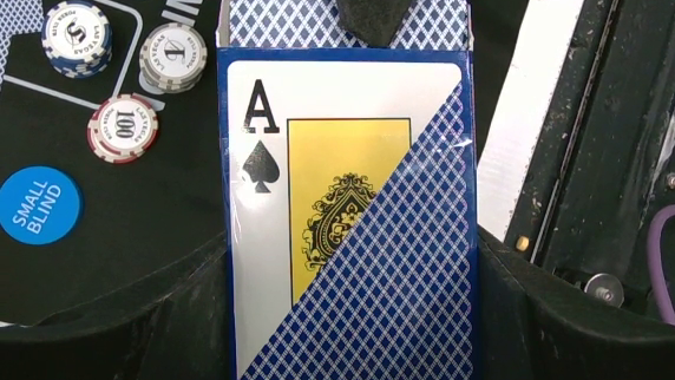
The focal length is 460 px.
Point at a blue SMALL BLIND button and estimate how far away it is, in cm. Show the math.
Position in the image: (39, 204)
Edges: (40, 166), (40, 244)
Apparent size = 244 − 166 = 78 px
Actual size ≈ 5.0 cm
Depth = focal length × actual size / apparent size = 460 × 5.0 / 78 = 29.5 cm
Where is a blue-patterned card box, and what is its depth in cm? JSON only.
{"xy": [354, 242], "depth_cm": 11.5}
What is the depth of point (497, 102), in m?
0.330
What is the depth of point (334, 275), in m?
0.114
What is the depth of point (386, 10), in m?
0.115
